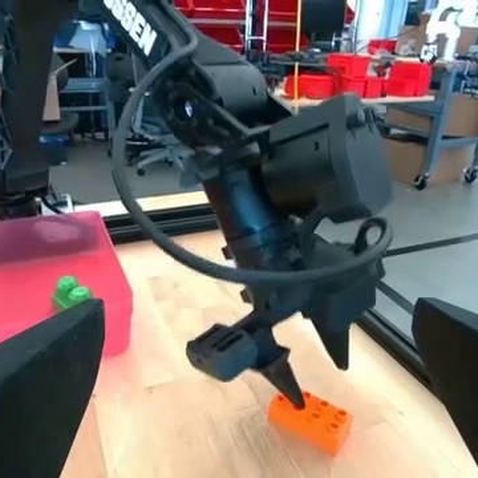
> How long would the orange eight-stud block at pixel x=312, y=414 be if I held it up to a ruler? Round it.
around 7 cm
> Tell me the distance from the viewpoint to the orange eight-stud block at pixel x=312, y=414. Round it.
35 cm or so.
> Would you say the orange eight-stud block at pixel x=312, y=414 is wider than 9 cm? Yes or no?
No
